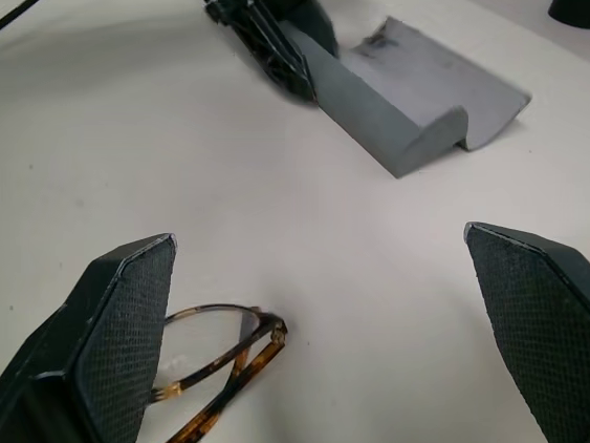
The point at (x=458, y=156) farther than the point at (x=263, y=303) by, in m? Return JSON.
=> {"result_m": 0.093}
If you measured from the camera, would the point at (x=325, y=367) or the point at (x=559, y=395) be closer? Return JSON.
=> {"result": "point at (x=559, y=395)"}
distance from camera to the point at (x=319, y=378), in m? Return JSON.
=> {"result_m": 0.167}
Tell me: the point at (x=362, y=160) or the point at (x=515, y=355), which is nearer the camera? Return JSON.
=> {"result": "point at (x=515, y=355)"}
